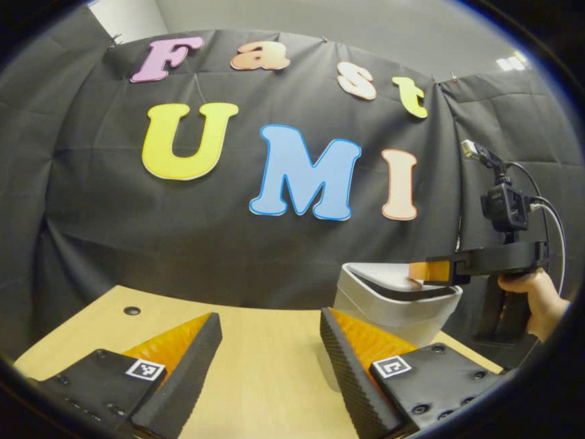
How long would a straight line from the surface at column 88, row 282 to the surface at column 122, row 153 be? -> Roughly 633 millimeters in a straight line.
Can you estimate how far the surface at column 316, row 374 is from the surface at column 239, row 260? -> Approximately 466 millimeters.
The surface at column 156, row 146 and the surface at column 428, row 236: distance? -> That's roughly 1154 millimeters.
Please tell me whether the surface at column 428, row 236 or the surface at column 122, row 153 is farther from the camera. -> It would be the surface at column 428, row 236.
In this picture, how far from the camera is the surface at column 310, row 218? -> Approximately 725 millimeters.
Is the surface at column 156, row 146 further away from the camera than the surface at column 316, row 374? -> yes
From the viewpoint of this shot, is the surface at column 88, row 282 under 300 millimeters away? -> no
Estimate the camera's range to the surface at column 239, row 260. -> About 687 millimeters.
